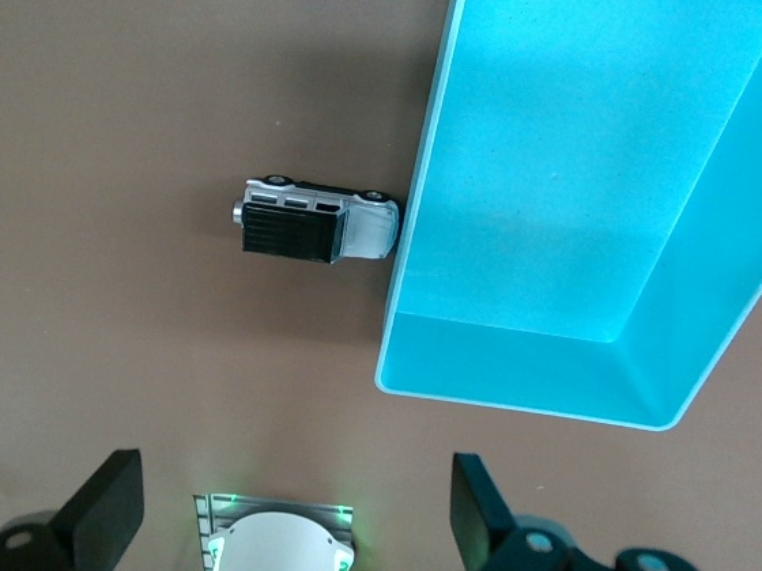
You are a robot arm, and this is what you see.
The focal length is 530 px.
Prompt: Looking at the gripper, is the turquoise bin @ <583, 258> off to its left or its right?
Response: right

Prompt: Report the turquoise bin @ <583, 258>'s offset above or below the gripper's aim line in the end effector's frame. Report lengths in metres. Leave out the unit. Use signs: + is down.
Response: -0.040

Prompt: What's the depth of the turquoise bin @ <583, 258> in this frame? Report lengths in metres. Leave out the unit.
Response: 0.450

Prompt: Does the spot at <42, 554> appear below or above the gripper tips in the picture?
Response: below

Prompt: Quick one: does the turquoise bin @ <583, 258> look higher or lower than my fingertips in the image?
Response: higher

